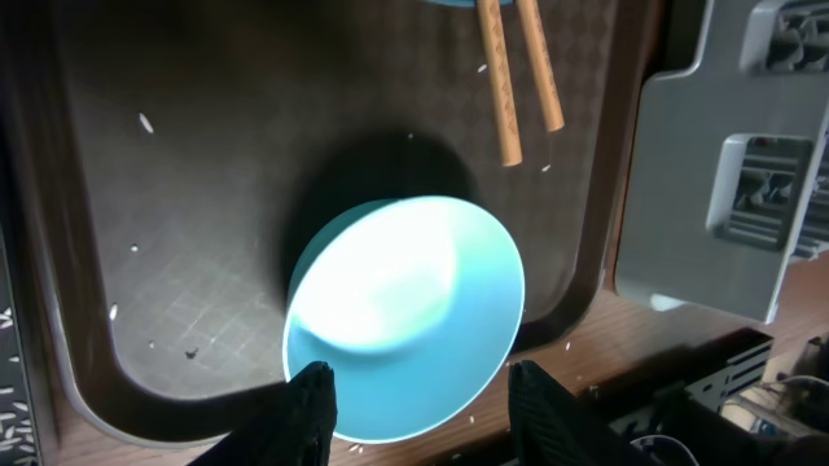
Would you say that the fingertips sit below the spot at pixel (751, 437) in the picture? no
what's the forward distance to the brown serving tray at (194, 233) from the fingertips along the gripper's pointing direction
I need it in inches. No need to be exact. 3 inches
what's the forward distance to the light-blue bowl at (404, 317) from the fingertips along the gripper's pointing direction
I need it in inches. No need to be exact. 5 inches
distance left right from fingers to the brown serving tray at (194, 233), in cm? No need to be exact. 9 centimetres to the left
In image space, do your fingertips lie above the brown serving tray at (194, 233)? no
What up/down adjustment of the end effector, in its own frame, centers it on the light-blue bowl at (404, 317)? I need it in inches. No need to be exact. 3 inches down
